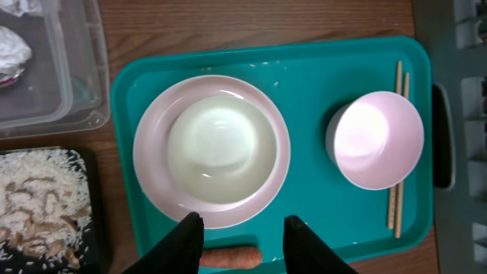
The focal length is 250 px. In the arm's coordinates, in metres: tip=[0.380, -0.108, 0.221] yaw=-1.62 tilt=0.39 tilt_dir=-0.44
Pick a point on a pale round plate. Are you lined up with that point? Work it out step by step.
Pale round plate: pixel (171, 199)
Spot straight below the gripper: (216, 148)
Offset right in the image: about -0.054 m
Offset up in the image: about -0.062 m
Image right, in the arm's axes = (cos(yaw), sin(yaw)) = (cos(-1.62), sin(-1.62)) = (-0.049, -0.999)
Image up, in the arm's axes = (-sin(yaw), cos(yaw)) = (0.999, -0.049)
Move = offset right * image right + offset up * image up = -0.054 * (-0.049, -0.999) + (-0.062) * (0.999, -0.049) = (-0.059, 0.057) m
Goal = tip + move = (0.380, -0.108) + (-0.059, 0.057) = (0.321, -0.051) m
Distance to move = sqrt((-0.059)^2 + 0.057^2) = 0.082 m
Lined up (within 0.02 m)? 0.082 >= 0.02, so no
